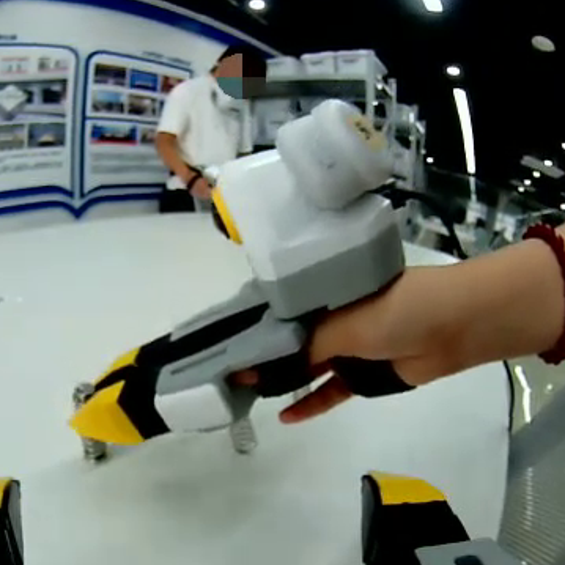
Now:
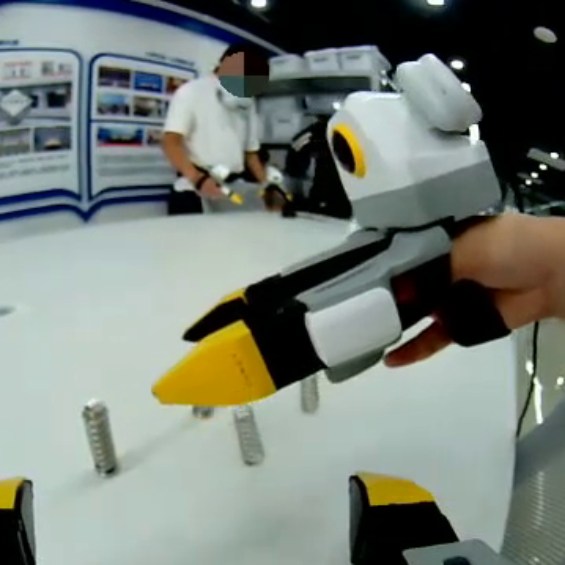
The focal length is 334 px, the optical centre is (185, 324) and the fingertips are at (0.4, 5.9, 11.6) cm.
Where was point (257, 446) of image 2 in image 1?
[249, 434]
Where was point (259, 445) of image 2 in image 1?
[251, 434]
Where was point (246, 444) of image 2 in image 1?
[238, 433]
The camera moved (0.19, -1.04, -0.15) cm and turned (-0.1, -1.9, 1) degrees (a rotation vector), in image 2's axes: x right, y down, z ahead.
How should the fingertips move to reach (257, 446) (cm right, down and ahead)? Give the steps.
Match in image 1: (249, 434)
Lens distortion: too large to triangulate
Depth ≈ 22.3 cm
Right of the camera ≈ 5.1 cm
Down from the camera ≈ 8.6 cm
Offset = (right, down, depth) - fingertips = (5.1, 8.6, 22.3) - (0.4, 5.9, 11.6) = (4.7, 2.7, 10.7) cm
Would closing now pinch that exact spot? no
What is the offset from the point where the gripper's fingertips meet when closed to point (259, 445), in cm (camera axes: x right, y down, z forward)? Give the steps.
Match in image 1: (251, 434)
Lens distortion: too large to triangulate
Depth ≈ 22.4 cm
Right of the camera ≈ 5.3 cm
Down from the camera ≈ 8.7 cm
Offset = (right, down, depth) - fingertips = (5.3, 8.7, 22.4) - (0.4, 5.9, 11.6) = (4.9, 2.8, 10.8) cm
Would closing now pinch that exact spot? no
